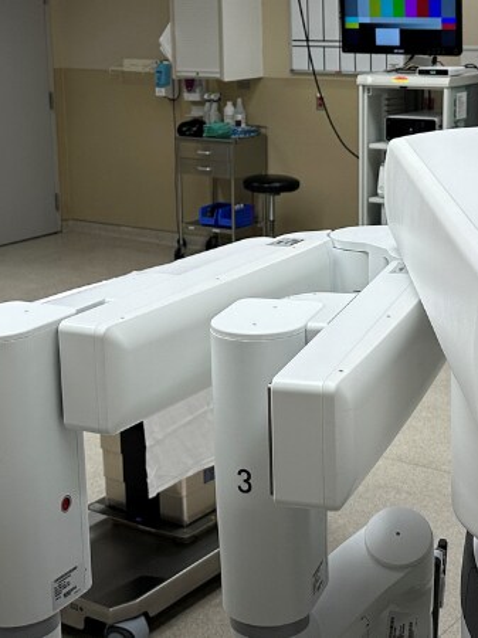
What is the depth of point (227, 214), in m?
7.324
